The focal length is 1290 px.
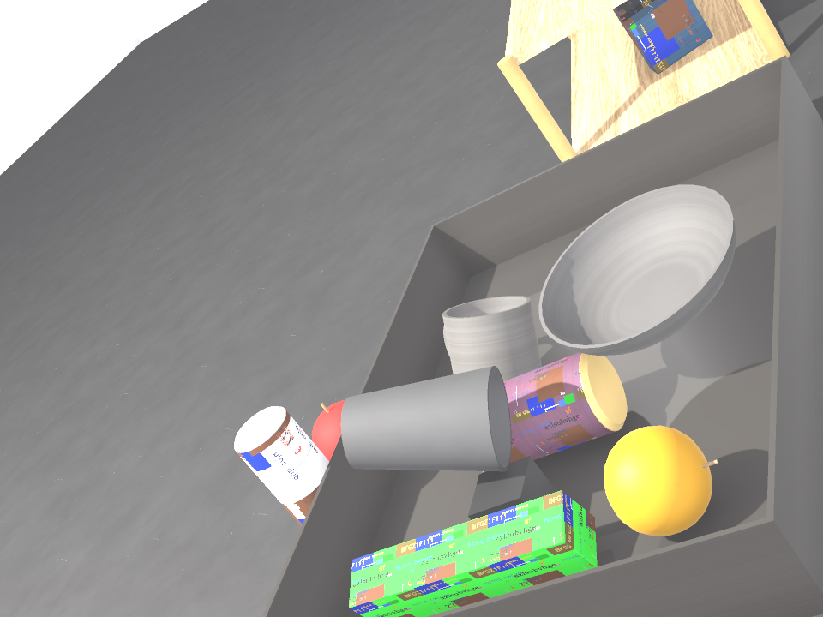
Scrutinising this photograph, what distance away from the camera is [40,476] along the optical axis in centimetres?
173.2

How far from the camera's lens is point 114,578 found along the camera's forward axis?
1335 millimetres

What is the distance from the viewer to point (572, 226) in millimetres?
1324

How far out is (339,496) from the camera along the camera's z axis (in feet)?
3.480

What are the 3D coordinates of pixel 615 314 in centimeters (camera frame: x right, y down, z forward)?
(16.1, 0.4, 102.1)

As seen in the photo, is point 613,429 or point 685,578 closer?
point 685,578

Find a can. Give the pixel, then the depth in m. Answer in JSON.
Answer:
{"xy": [564, 405], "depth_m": 0.967}

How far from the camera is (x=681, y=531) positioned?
0.839 metres

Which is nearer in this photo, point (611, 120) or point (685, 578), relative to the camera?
point (685, 578)

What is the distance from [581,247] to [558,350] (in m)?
0.127

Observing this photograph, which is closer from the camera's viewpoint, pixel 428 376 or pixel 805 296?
pixel 805 296

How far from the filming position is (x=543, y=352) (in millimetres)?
1160

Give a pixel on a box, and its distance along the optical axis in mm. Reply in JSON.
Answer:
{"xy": [667, 32], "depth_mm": 1482}

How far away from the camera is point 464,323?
1.059 metres

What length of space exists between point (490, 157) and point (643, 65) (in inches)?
9.02

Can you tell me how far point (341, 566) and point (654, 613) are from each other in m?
0.334

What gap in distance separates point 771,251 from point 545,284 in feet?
0.633

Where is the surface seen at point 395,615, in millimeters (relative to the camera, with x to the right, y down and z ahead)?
(-12, 225, 949)

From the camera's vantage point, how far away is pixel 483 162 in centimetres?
166.2
